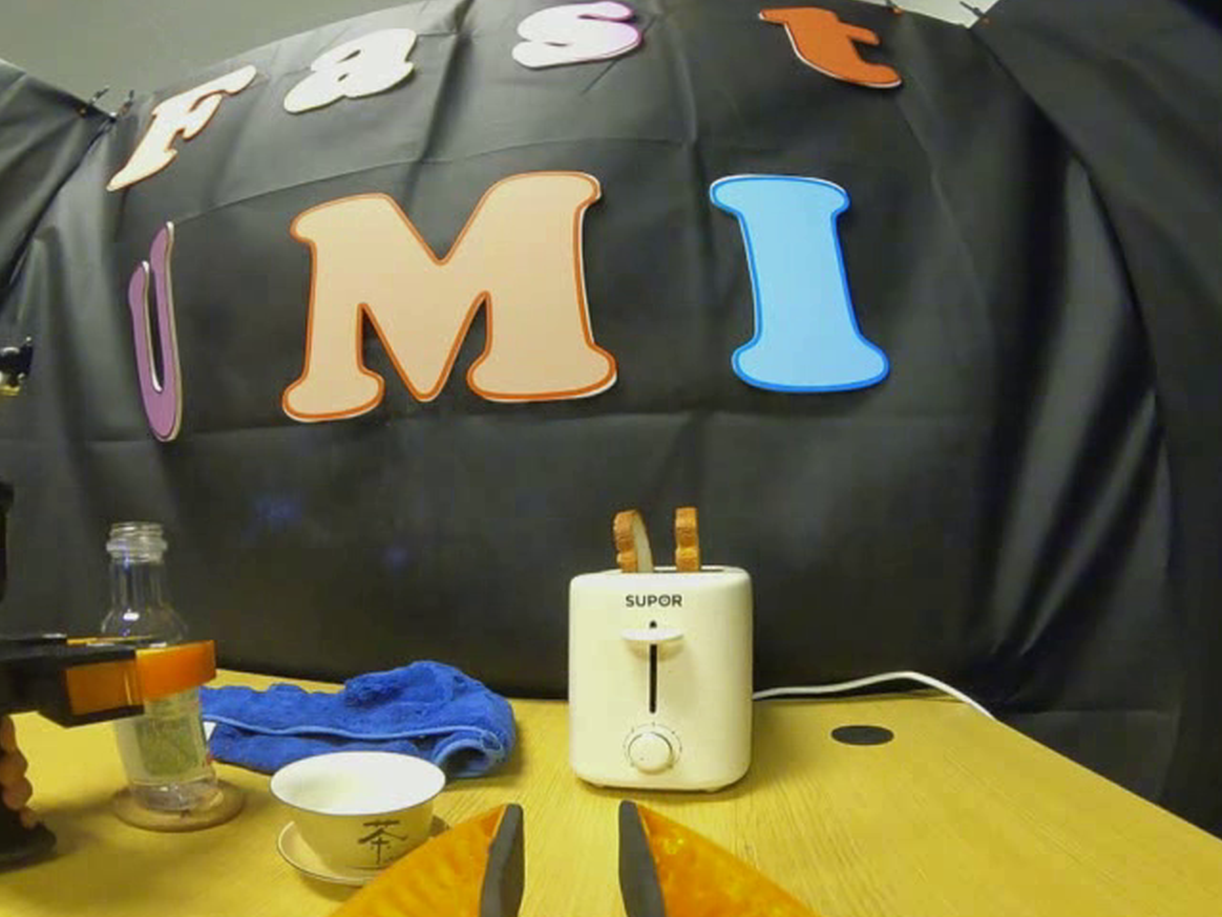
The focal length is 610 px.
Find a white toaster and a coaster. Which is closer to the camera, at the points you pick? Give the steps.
White toaster: at (657, 621), depth ≈ 38.5 cm
Coaster: at (172, 822), depth ≈ 28.3 cm
Depths: 28.3 < 38.5
Answer: coaster
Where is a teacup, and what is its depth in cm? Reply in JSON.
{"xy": [352, 793], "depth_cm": 29.0}
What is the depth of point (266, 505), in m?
0.68
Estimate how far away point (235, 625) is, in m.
0.72
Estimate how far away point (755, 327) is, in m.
0.57
